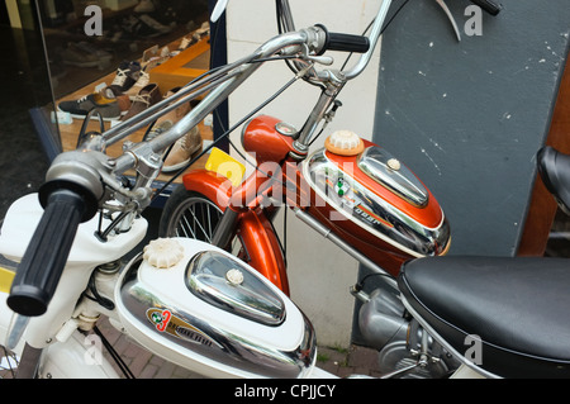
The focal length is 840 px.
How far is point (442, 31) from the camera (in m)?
1.994
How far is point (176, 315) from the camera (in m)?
1.457
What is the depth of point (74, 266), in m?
1.471
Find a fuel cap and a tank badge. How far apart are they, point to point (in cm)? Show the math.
Fuel cap: at (343, 143), depth ≈ 174.1 cm
Tank badge: at (179, 327), depth ≈ 146.1 cm
Gap across the image ≈ 45.6 cm
Depth gap = 174.1 - 146.1 = 28.0 cm
Distance = √(gap across the image² + depth gap²) = √(45.6² + 28.0²) = 53.5 cm
